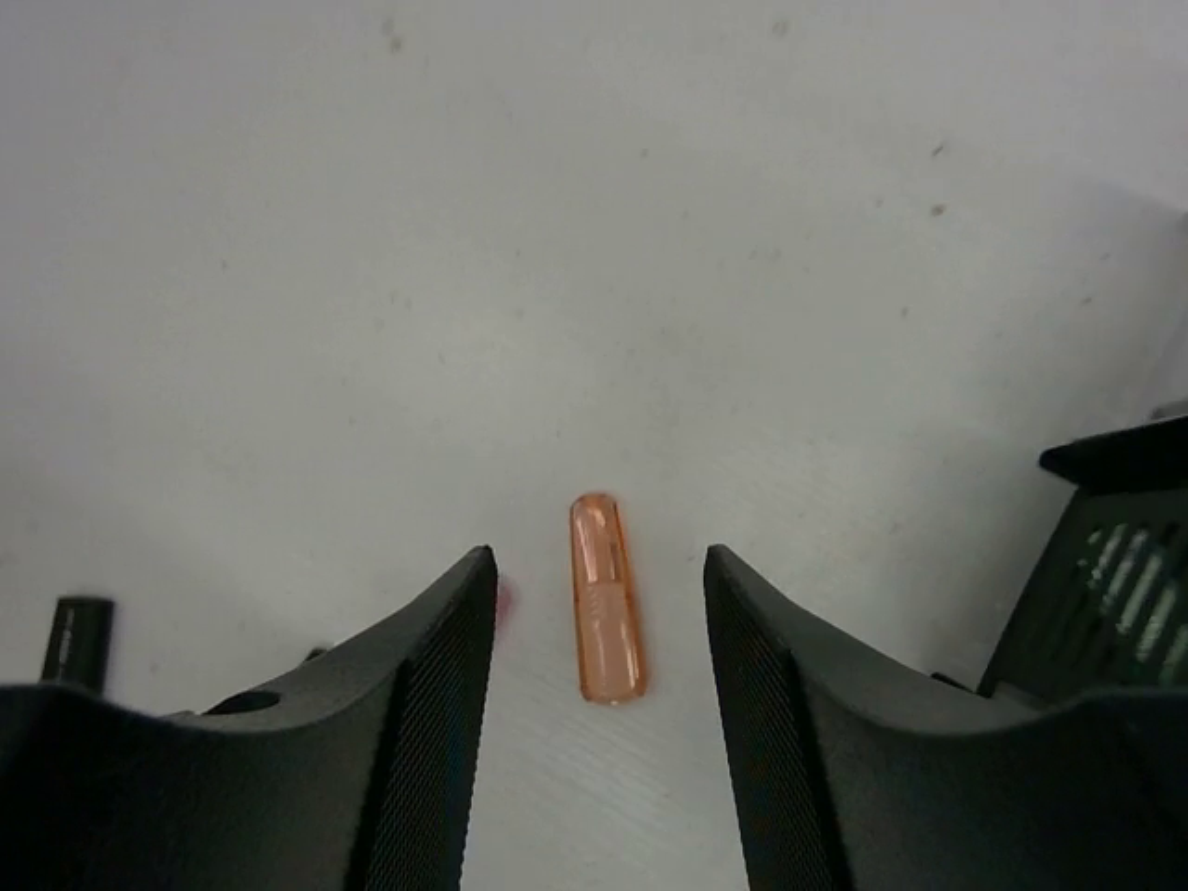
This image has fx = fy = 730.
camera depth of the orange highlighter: 28.6 centimeters
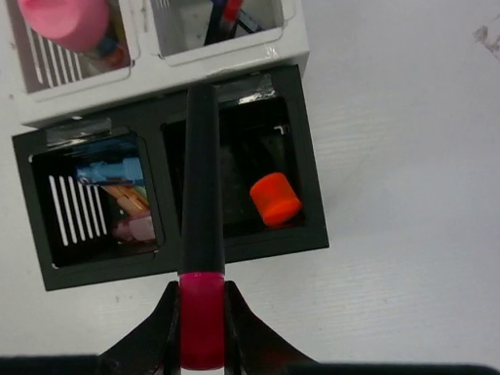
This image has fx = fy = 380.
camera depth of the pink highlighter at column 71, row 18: 21.4 centimeters
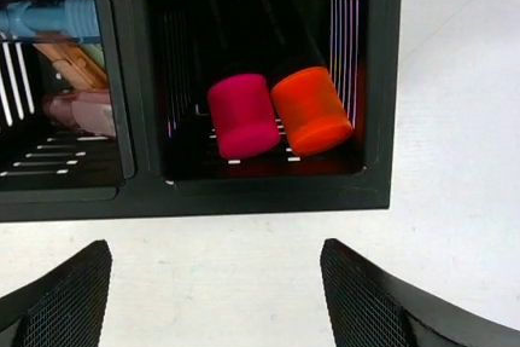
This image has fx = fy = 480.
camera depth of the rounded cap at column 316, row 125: 19.1 centimeters
